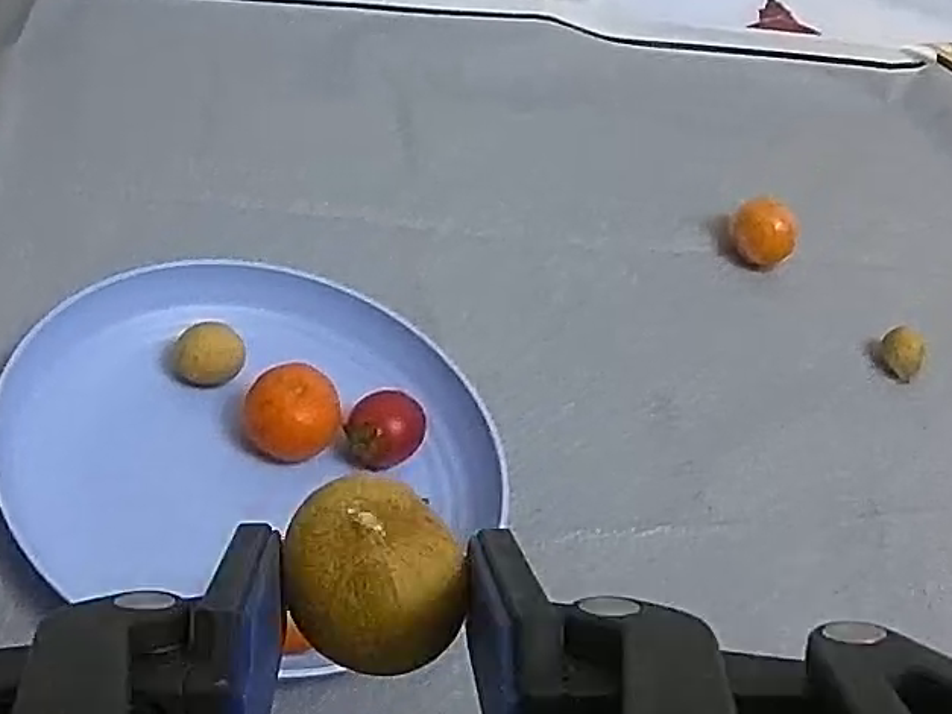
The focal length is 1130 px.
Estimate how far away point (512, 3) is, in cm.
77.3
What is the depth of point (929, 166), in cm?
73.3
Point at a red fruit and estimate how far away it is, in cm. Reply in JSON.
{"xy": [383, 427], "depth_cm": 44.1}
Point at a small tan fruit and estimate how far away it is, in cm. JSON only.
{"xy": [375, 564], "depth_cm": 13.4}
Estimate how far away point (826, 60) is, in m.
0.79
